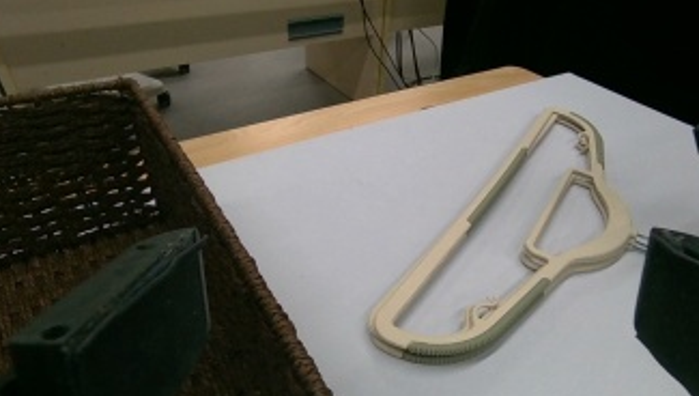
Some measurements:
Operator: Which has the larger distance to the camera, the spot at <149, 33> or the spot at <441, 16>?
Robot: spot at <441, 16>
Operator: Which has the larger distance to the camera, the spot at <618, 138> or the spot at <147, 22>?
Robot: spot at <147, 22>
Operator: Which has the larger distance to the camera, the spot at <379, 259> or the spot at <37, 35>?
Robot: spot at <37, 35>
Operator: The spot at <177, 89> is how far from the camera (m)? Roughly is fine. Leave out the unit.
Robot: 2.0
